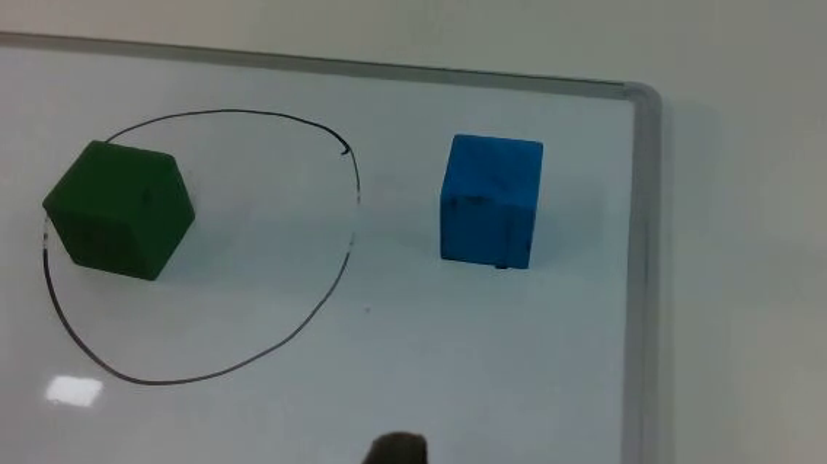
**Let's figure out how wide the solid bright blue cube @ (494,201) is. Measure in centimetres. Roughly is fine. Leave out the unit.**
5

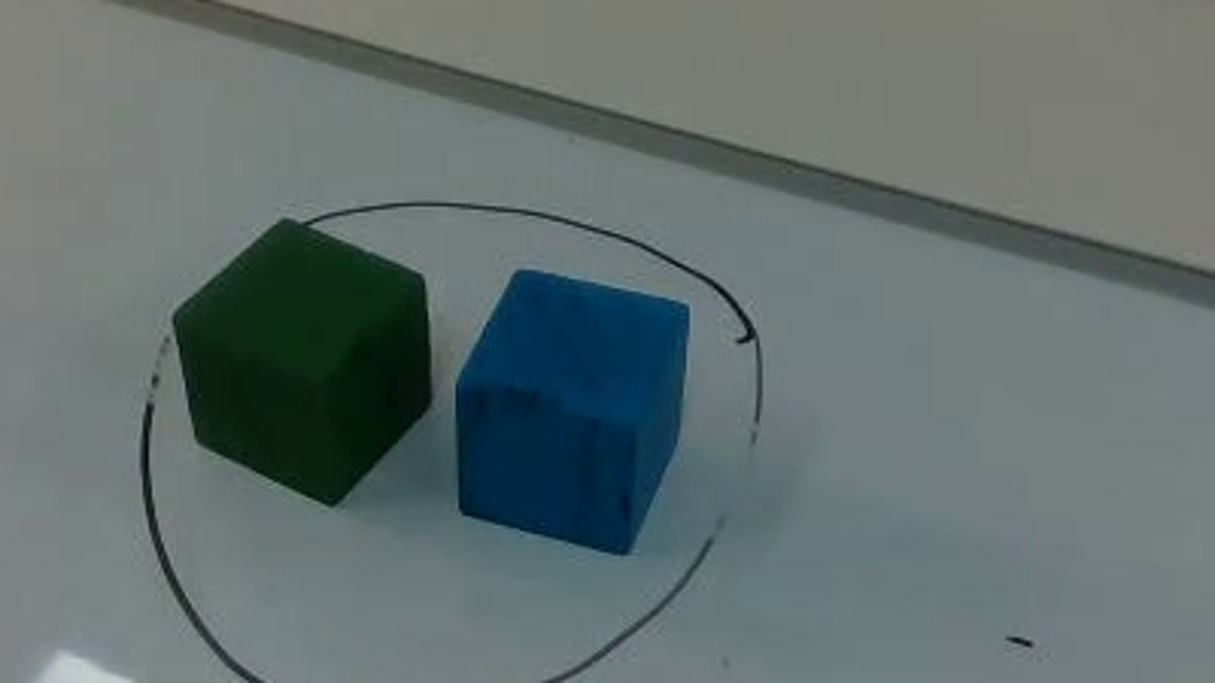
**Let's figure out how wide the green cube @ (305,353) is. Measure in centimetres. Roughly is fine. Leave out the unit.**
7

